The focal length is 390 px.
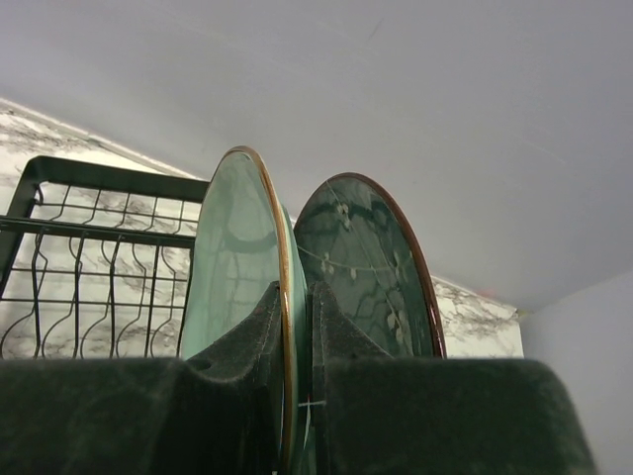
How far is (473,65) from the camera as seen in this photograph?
0.405 m

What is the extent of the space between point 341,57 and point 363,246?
0.994 feet

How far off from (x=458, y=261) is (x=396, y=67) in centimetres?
37.7

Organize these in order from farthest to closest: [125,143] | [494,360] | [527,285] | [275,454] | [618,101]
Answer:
[527,285] > [125,143] > [618,101] > [275,454] > [494,360]

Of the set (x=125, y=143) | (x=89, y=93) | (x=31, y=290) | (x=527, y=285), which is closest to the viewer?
(x=31, y=290)

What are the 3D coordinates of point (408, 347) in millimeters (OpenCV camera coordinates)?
(34, 41, 147)

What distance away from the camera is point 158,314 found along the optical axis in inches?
19.13

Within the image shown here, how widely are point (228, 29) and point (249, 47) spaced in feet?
0.090

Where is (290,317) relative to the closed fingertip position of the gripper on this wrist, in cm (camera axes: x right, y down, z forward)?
(-0.3, 0.2, -3.8)

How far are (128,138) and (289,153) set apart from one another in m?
0.247

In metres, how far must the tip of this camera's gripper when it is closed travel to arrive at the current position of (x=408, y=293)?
0.042

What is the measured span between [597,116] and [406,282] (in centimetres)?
41.2

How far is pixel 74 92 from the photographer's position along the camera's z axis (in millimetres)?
523

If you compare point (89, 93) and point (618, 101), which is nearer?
point (618, 101)

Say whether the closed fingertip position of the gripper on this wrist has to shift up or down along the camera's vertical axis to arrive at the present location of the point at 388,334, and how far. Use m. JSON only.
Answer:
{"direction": "down", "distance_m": 0.021}

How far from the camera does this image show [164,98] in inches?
19.99

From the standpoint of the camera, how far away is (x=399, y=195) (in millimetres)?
576

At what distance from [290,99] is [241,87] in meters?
0.061

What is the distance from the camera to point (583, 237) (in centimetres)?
57.6

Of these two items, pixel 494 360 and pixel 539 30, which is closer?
pixel 494 360

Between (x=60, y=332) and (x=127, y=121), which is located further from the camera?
(x=127, y=121)

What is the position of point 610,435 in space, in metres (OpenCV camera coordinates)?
(0.423, 0.284, 0.557)

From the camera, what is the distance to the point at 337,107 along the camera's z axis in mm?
474

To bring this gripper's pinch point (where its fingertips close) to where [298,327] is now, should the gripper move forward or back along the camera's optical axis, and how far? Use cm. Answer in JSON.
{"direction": "back", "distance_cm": 3.3}

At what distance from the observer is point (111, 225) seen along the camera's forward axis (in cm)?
51.6

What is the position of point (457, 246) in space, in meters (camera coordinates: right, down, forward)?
(0.230, 0.011, 0.645)

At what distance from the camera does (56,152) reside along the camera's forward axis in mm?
538
